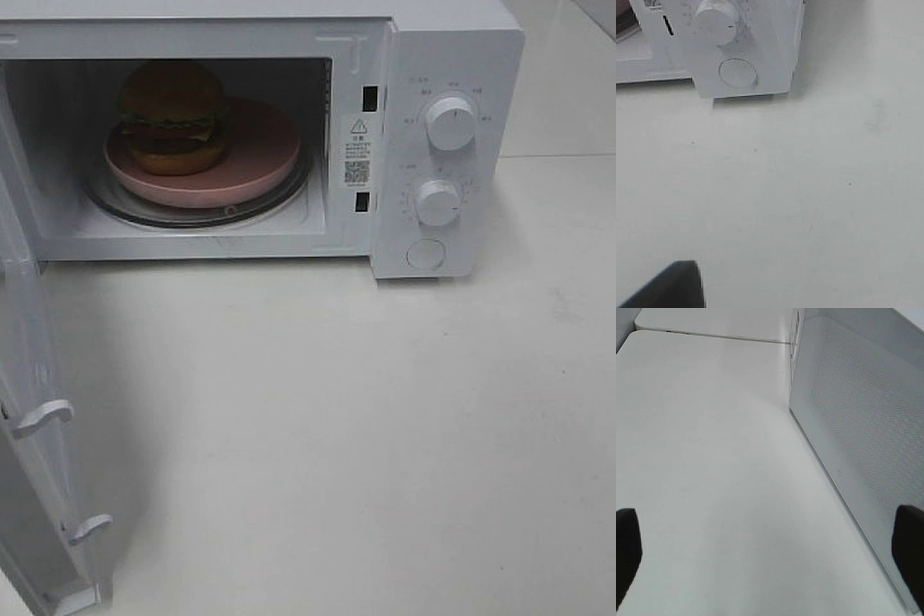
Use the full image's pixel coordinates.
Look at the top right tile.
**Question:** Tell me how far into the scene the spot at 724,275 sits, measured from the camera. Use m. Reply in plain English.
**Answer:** The spot at 724,275 sits 0.426 meters from the camera.

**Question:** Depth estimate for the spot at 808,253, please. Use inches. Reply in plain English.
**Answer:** The spot at 808,253 sits 16.7 inches from the camera.

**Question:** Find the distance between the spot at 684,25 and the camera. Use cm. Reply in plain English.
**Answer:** From the viewpoint of this photo, the spot at 684,25 is 49.6 centimeters away.

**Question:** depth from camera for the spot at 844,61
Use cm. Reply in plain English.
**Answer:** Relative to the camera, the spot at 844,61 sits at a depth of 57.7 centimeters.

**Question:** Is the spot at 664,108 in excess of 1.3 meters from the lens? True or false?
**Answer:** false

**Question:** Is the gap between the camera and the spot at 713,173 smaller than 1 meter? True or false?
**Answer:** true

